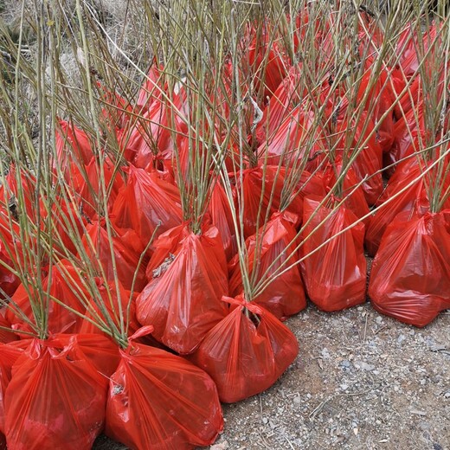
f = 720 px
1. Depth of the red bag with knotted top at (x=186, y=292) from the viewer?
Roughly 1.89 m
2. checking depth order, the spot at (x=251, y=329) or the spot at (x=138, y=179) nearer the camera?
The spot at (x=251, y=329)
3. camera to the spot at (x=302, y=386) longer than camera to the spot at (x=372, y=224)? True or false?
False
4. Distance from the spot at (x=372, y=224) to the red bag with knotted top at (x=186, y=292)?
Roughly 0.70 m
